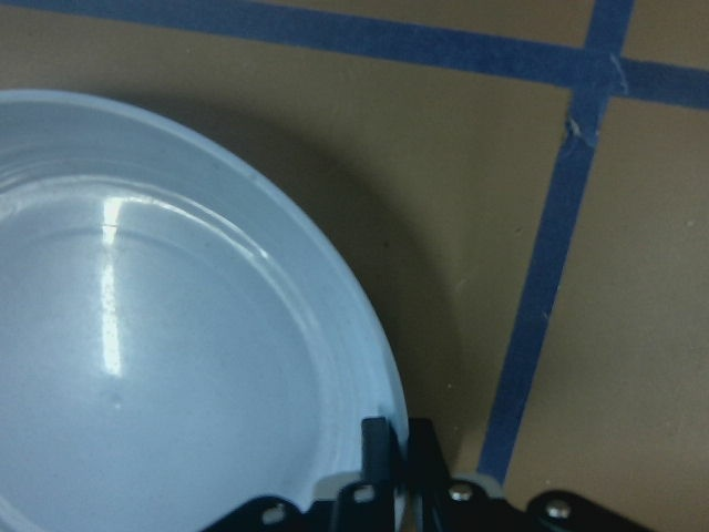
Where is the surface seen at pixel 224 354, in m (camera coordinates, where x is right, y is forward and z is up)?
(-0.047, 0.176, -0.032)

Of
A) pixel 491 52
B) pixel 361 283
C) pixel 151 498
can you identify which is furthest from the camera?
pixel 151 498

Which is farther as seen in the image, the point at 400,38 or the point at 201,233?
the point at 201,233

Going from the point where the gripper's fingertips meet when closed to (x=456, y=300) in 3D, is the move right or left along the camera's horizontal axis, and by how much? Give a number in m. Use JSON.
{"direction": "right", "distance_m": 0.018}

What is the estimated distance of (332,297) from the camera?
156mm

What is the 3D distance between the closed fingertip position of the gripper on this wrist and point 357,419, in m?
0.02

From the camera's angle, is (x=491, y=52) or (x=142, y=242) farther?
(x=142, y=242)

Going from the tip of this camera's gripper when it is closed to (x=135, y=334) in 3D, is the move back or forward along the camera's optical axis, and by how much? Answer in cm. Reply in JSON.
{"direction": "forward", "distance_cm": 1.9}

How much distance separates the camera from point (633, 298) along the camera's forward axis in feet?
0.49

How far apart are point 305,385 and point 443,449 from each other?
0.05 m

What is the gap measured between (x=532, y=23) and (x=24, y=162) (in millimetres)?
154

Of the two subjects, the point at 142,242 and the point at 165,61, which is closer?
the point at 165,61

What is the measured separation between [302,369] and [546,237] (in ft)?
0.29

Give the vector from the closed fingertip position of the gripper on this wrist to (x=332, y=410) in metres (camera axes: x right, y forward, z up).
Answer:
(-0.020, 0.012, 0.010)

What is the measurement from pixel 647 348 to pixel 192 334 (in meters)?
0.15

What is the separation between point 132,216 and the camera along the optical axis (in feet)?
0.54

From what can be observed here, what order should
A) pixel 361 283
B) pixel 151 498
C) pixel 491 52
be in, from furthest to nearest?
pixel 151 498
pixel 361 283
pixel 491 52

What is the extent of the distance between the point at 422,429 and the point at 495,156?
0.265 ft

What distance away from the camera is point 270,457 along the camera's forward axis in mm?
184

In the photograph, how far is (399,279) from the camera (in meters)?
0.16

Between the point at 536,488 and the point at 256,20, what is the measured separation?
6.65 inches

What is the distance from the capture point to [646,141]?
0.14 metres

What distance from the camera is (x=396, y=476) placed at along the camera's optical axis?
13.0 cm

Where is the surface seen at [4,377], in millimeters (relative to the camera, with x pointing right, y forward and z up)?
(-131, 188, -42)

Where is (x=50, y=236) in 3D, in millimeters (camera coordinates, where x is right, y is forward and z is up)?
(-105, 172, 9)

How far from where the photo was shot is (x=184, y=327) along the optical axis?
0.18m

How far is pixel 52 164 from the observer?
158mm
